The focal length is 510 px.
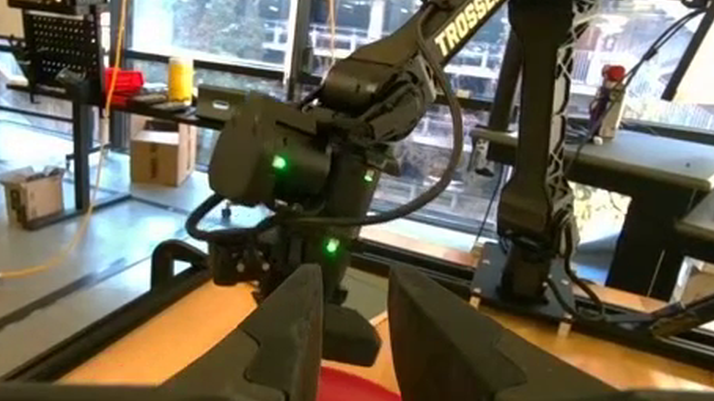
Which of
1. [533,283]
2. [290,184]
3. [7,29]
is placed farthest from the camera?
[7,29]

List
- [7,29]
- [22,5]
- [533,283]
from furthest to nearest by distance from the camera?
[7,29]
[22,5]
[533,283]

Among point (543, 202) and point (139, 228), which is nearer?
point (543, 202)

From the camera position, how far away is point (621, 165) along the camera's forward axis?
1047 mm

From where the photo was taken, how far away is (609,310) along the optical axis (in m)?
0.695

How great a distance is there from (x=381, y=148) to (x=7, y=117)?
182.35 inches

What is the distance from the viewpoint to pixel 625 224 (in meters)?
1.062

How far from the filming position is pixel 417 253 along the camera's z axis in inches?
30.87

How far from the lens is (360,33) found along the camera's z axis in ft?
10.642

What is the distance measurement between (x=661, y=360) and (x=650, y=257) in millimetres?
492

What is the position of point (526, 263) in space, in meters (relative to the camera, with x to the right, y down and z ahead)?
(0.213, 0.080, 0.673)

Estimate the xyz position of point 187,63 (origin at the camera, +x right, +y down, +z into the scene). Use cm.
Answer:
(-80.1, -64.7, 232.7)

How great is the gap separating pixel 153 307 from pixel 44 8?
2.277 meters

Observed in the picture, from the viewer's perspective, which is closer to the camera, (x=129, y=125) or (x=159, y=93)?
(x=159, y=93)

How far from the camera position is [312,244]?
0.372 meters

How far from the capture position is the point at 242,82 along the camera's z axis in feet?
11.414

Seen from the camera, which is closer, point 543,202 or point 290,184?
point 290,184

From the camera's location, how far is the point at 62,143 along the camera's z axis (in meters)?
3.897

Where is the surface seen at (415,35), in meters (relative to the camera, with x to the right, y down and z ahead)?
(0.045, -0.131, 0.410)

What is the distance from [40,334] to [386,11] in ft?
8.423

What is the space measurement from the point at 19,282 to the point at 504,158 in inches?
84.03

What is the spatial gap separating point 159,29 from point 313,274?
388.5cm

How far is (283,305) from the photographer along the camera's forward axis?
83 mm
